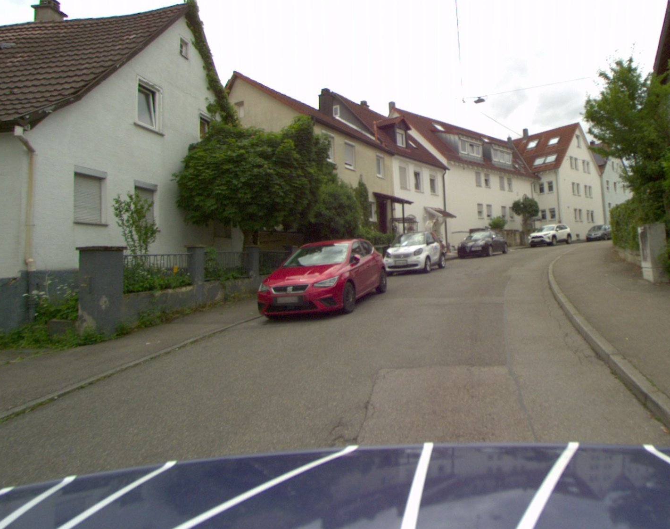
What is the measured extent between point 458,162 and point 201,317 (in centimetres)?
2668

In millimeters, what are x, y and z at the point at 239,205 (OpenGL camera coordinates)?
(-2263, 1541, -11648)

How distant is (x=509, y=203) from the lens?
1451 inches

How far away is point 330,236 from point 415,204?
10.2 metres

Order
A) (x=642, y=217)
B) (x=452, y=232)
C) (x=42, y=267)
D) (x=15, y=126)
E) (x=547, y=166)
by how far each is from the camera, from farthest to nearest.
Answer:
(x=547, y=166)
(x=452, y=232)
(x=42, y=267)
(x=15, y=126)
(x=642, y=217)

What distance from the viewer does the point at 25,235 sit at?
29.6 feet

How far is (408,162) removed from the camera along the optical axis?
82.1 ft

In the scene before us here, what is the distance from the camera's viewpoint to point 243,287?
40.4 feet

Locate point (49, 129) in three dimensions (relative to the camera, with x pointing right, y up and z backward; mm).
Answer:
(-5297, 2650, -9528)

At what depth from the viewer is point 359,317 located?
28.6 feet

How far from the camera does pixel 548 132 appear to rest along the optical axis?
43402 mm

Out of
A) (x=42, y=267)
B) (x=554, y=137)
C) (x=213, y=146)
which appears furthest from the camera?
(x=554, y=137)

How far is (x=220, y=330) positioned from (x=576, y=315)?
259 inches

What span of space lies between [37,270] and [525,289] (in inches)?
394

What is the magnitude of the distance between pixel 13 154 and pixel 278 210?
520cm

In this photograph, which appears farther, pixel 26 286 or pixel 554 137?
pixel 554 137

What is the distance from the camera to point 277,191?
11700mm

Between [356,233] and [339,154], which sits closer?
[356,233]

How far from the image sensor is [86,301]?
27.6 ft

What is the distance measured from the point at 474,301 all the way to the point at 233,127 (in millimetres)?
10094

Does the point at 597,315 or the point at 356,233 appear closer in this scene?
the point at 597,315

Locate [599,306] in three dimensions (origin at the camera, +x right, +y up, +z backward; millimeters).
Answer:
(4578, -758, -6698)

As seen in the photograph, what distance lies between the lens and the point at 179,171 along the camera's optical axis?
1288cm
